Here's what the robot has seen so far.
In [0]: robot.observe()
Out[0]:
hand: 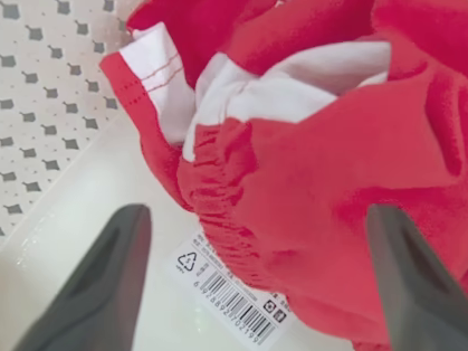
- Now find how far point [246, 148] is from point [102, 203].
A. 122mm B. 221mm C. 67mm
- A
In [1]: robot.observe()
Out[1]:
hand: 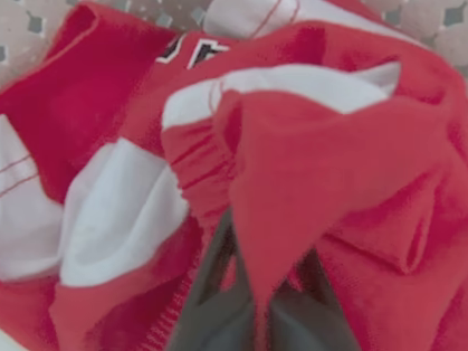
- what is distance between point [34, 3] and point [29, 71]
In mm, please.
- 19mm
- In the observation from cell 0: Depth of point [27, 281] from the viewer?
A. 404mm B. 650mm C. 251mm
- C
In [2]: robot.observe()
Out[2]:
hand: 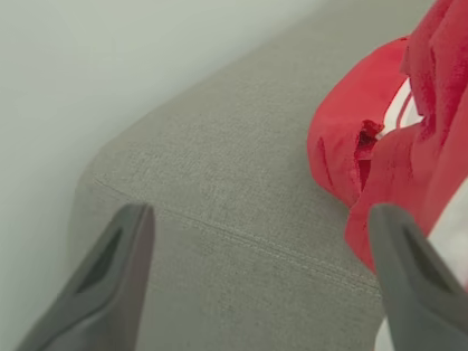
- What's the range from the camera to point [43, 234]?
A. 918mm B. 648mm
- B
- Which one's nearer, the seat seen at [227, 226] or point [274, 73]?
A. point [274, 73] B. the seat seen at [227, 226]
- B
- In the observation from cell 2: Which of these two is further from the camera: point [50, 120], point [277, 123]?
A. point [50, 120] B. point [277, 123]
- A
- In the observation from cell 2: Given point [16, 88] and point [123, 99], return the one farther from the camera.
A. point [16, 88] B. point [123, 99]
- B
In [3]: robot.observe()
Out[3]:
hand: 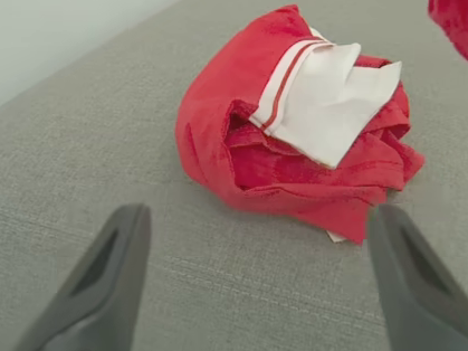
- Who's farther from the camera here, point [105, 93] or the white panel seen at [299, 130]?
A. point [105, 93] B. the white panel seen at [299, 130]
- A
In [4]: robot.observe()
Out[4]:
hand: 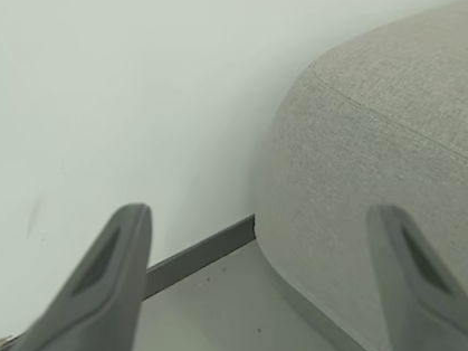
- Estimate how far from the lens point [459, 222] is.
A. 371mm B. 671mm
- A
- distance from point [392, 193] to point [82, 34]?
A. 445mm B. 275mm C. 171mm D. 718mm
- B
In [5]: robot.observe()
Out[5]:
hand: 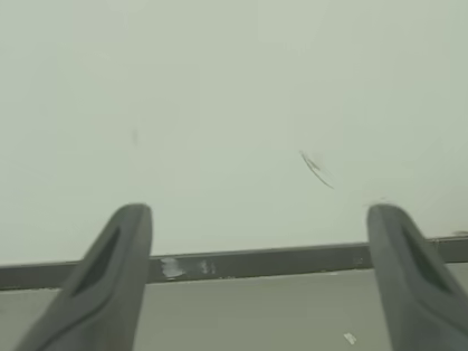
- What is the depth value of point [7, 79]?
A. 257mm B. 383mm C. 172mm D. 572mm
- D
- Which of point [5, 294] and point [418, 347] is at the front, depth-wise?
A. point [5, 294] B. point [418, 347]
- B
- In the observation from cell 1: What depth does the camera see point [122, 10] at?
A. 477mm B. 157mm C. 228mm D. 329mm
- B
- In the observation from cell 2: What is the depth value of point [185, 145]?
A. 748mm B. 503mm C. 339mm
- B
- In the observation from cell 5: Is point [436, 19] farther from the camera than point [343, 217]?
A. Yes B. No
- B
